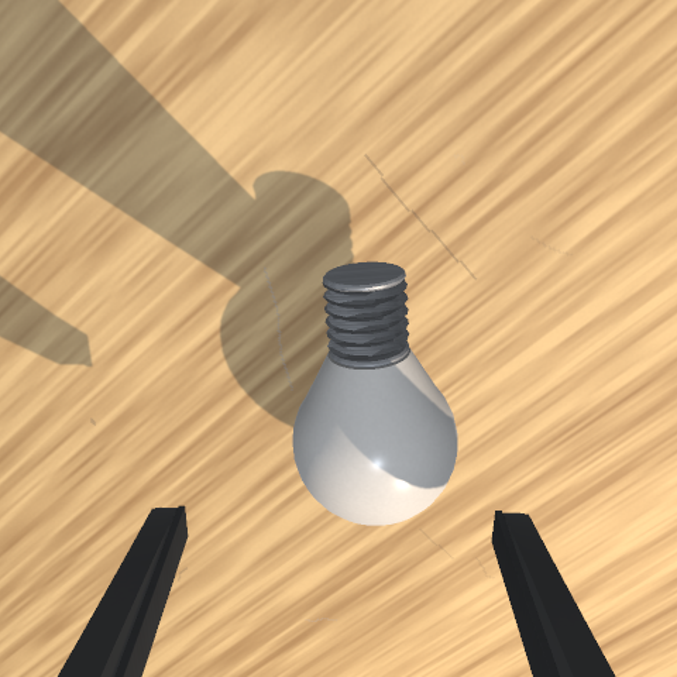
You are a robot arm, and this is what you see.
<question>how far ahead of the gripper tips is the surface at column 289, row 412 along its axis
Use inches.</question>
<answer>~1.4 inches</answer>
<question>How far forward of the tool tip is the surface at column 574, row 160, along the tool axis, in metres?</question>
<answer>~0.038 metres</answer>
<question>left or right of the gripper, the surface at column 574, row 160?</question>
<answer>Right</answer>
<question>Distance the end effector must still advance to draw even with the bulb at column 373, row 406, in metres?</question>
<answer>~0.007 metres</answer>
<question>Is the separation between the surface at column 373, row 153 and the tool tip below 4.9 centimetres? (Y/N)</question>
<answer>N</answer>
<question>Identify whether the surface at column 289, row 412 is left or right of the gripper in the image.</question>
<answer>Left</answer>
